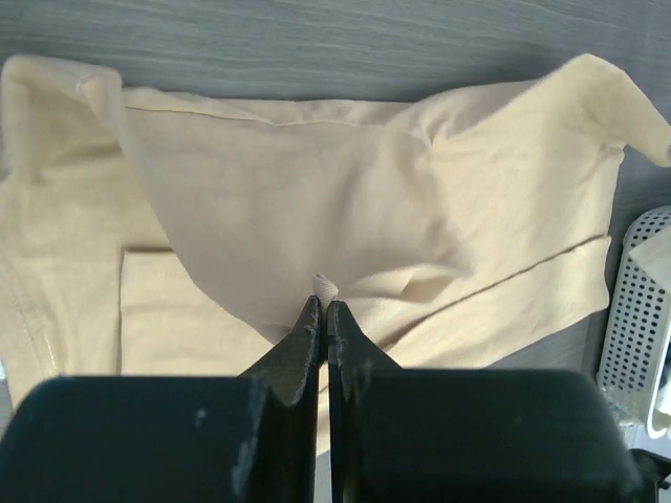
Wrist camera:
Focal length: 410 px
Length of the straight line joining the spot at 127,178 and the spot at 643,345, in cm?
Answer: 65.6 cm
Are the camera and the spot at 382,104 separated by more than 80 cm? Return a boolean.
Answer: False
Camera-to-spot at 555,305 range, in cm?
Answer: 52.9 cm
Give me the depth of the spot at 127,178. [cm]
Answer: 24.3 cm
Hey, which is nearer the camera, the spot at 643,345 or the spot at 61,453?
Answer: The spot at 61,453
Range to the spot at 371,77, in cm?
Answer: 31.4 cm
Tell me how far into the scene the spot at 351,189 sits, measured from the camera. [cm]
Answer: 32.3 cm
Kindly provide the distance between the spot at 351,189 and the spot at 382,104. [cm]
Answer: 7.1 cm
